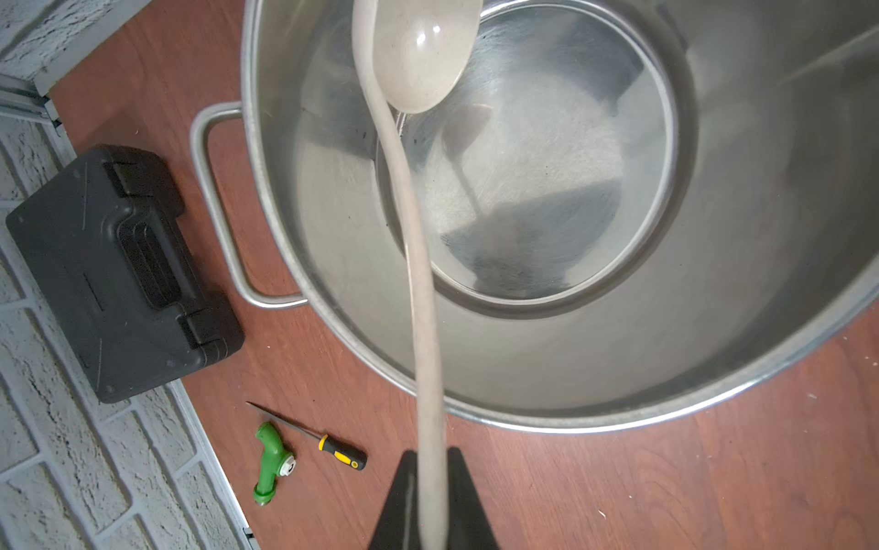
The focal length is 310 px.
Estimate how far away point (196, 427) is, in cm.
48.2
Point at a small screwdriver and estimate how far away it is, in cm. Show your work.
Location: (349, 455)
Edges: (259, 410), (366, 463)
Size in the image = √((366 − 259)² + (463 − 410)²) = 119 px
True size ≈ 15.1 cm
Depth = focal length × true size / size in the image = 310 × 15.1 / 119 = 39.3 cm
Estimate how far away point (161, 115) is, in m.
0.349
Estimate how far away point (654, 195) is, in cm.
25.0
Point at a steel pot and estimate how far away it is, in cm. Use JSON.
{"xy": [645, 165], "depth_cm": 24.8}
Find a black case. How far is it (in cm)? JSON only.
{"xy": [96, 233], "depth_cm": 31.2}
